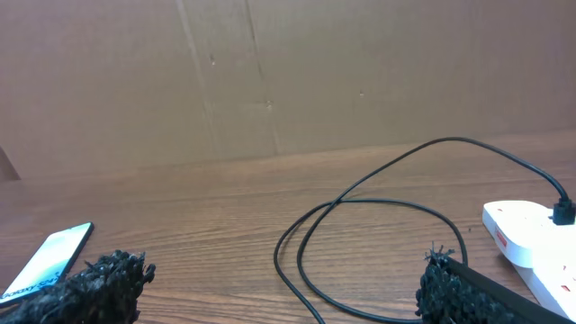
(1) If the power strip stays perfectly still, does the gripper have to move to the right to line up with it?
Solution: Yep
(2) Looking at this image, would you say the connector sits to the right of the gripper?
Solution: Yep
